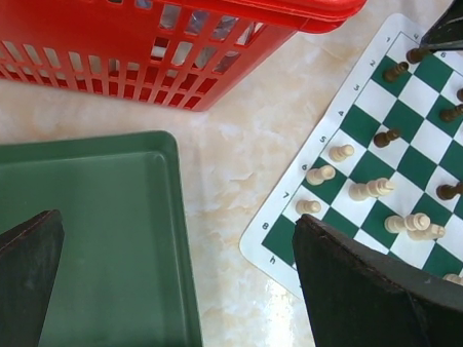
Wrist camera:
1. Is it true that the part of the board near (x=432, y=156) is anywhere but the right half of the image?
no
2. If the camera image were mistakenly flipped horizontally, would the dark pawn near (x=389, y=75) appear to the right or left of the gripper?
left
